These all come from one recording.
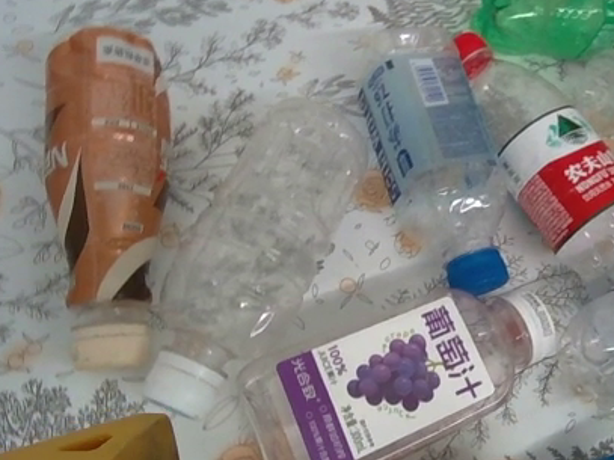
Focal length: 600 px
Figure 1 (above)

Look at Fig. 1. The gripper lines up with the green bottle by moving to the right.
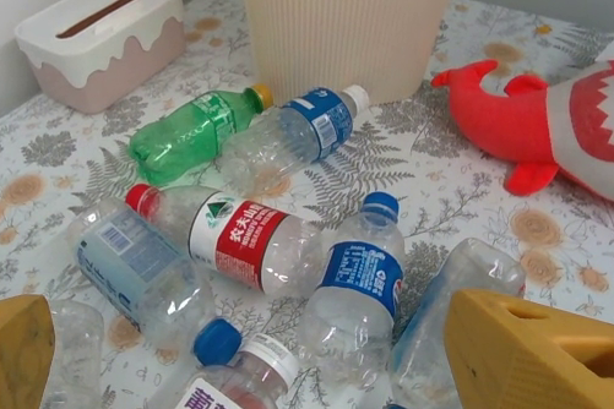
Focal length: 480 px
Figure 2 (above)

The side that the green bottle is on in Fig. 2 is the left.
